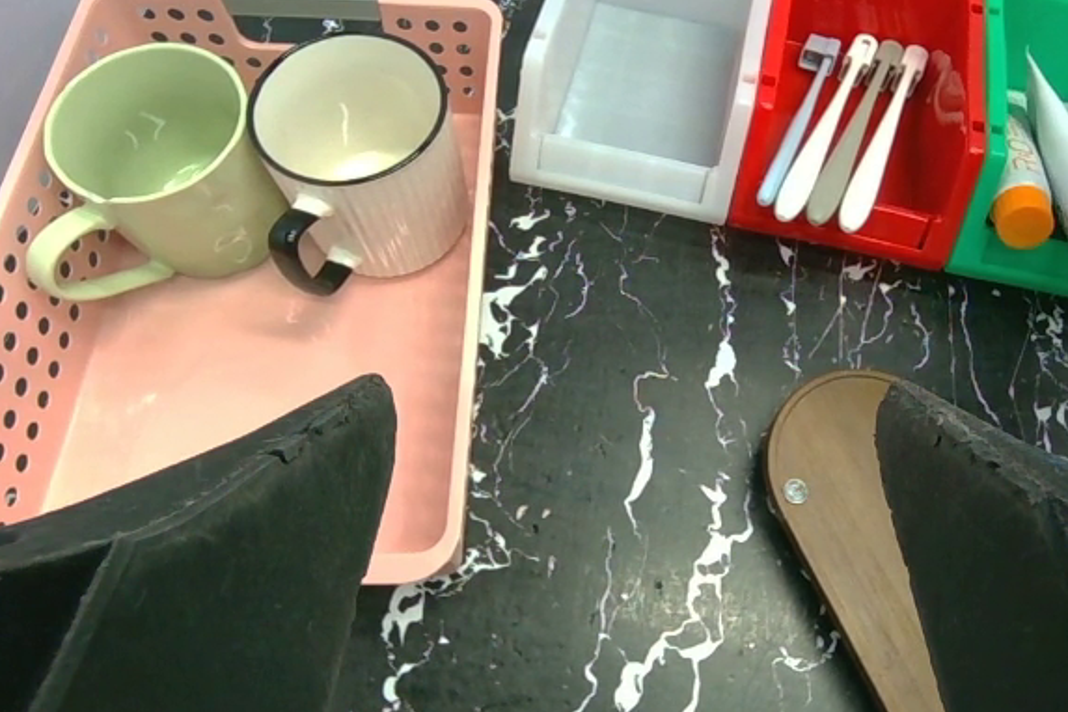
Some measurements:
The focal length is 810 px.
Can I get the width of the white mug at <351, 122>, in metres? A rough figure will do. 0.08 metres
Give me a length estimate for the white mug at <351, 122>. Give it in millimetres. 116 millimetres
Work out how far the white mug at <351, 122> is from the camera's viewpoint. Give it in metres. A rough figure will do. 0.39 metres
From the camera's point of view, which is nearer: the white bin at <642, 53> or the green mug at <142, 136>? the green mug
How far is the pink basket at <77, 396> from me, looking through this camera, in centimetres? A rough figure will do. 38 centimetres
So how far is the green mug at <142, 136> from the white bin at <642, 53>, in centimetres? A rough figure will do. 29 centimetres
